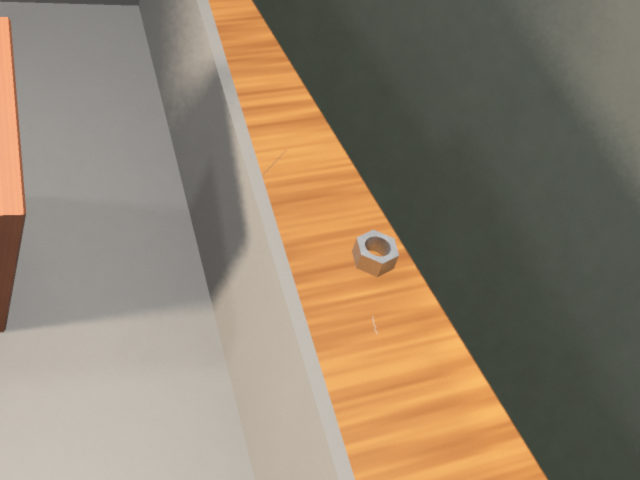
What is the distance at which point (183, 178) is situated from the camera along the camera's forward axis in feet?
1.616

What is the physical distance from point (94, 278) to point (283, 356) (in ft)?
0.360

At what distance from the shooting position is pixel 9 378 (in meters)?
0.412

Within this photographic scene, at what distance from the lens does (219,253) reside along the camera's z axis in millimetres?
441

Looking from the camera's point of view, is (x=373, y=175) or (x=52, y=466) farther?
(x=373, y=175)

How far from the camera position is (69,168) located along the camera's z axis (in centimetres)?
48.7

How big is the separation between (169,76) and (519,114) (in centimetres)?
26.7

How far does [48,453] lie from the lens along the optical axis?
396mm

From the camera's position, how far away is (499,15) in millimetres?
711

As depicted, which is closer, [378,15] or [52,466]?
[52,466]

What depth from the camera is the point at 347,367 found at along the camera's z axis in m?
0.452

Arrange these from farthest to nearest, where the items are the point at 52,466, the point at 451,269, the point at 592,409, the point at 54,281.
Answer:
the point at 451,269, the point at 592,409, the point at 54,281, the point at 52,466

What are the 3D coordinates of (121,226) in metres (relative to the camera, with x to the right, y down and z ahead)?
(-0.077, -0.005, 0.471)

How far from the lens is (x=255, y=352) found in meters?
0.401

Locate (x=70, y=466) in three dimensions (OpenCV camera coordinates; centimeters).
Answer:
(-8.1, 7.4, 39.5)

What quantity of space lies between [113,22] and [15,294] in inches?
6.67

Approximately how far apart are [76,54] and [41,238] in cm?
11.2
